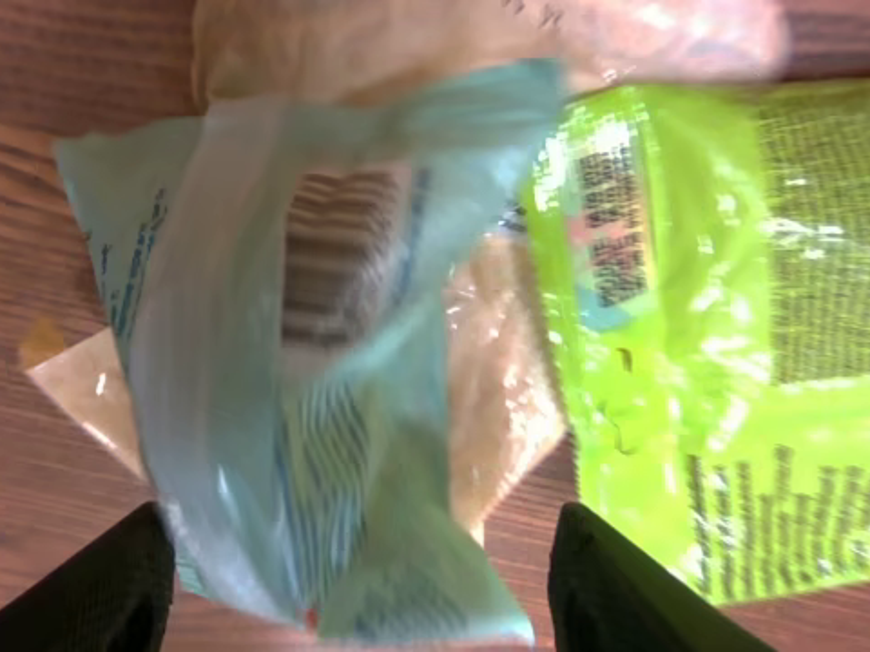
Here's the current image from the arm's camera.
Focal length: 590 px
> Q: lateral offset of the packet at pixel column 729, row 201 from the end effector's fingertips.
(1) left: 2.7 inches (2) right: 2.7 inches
(2)
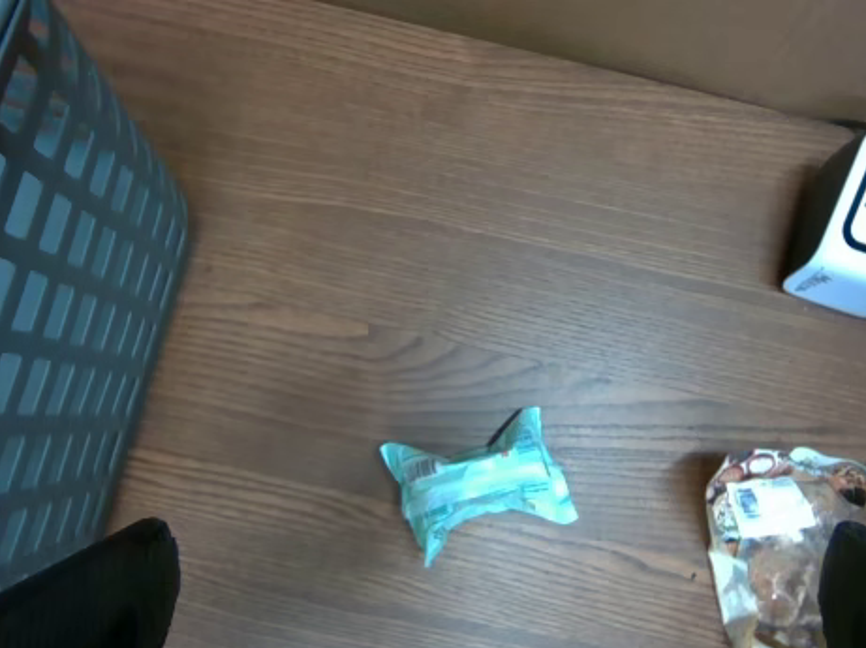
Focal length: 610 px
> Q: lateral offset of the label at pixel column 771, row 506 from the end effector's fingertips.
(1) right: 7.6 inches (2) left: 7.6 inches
(1)
